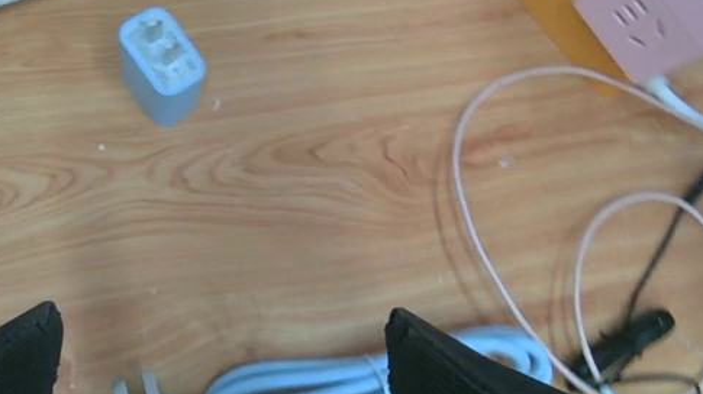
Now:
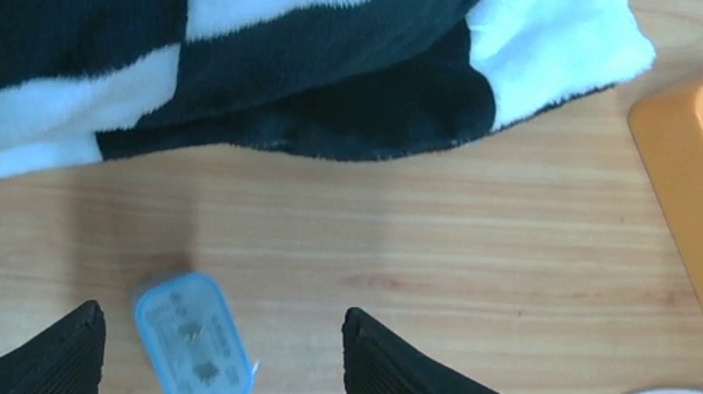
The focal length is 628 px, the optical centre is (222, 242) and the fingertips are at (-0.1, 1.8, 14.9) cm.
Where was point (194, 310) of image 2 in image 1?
[156, 28]
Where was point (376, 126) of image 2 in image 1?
out of view
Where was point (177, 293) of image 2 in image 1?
[143, 21]
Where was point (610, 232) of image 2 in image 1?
out of view
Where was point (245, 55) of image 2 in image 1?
out of view
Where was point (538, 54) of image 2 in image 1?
out of view
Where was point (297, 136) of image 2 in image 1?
out of view
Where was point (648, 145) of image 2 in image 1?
out of view
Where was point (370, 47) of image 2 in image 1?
out of view
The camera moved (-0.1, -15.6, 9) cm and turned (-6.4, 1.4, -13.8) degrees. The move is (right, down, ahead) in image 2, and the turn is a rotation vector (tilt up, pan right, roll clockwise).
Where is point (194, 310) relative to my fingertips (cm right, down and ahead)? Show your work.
In image 1: (156, 28)
Lens distortion: small
With the camera's turn undone = (156, 28) rotated by (6.4, -1.4, 13.8) degrees = (201, -66)
Parallax in y = -66 - 310 = -376 px
Pixels from centre = -66 - 242 = -308 px
Depth = (focal length · move down - pixels from centre · move ahead) / parallax = (628 · (-15.6) - (-308) · 9) / (-376) = (-9796.8 - (-2772)) / (-376) = -7024.8 / (-376) = 18.7 cm
Right of the camera = (x - centre x) · depth / focal length = (194 - 222) · 18.7 / 628 = -0.8 cm
Down from the camera = (y - centre y) · depth / focal length = (310 - 242) · 18.7 / 628 = 2.0 cm
From the fingertips = (right, down, depth) - fingertips = (-0.8, 2.0, 18.7) - (-0.1, 1.8, 14.9) = (-0.7, 0.2, 3.8) cm
Is that point where the fingertips would close? no
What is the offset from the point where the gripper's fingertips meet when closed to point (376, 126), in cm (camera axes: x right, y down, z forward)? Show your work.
In image 1: out of view, so can't triangulate
Depth by eye ≈ 22.3 cm
Right of the camera = (x - centre x) · depth / focal length = (376 - 222) · 22.3 / 628 = 5.5 cm
Down from the camera = (y - centre y) · depth / focal length = (126 - 242) · 22.3 / 628 = -4.1 cm
From the fingertips = (right, down, depth) - fingertips = (5.5, -4.1, 22.3) - (-0.1, 1.8, 14.9) = (5.6, -5.9, 7.4) cm
Is that point where the fingertips would close? no
